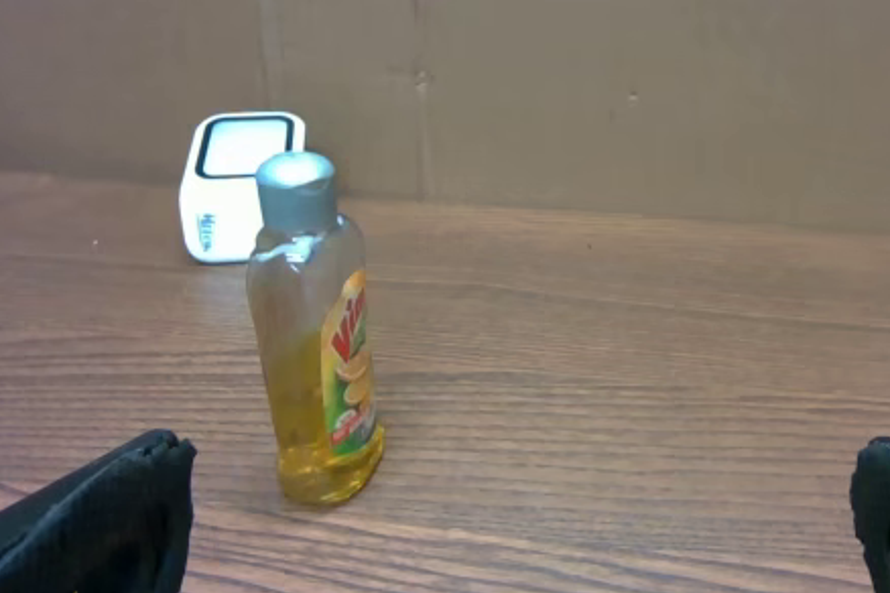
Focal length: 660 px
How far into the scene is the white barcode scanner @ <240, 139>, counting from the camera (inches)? 21.5
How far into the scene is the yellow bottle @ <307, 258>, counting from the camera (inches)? 10.7
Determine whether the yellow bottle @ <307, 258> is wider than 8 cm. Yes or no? no
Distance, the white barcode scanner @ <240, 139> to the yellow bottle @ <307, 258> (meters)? 0.327
